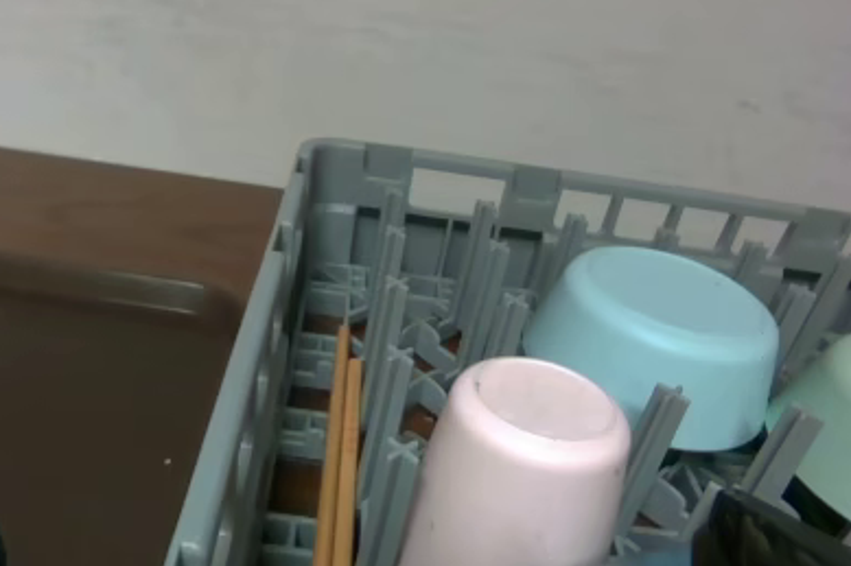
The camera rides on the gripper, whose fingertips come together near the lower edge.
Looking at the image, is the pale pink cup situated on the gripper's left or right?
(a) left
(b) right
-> (b)
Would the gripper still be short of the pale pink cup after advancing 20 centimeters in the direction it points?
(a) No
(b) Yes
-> (a)
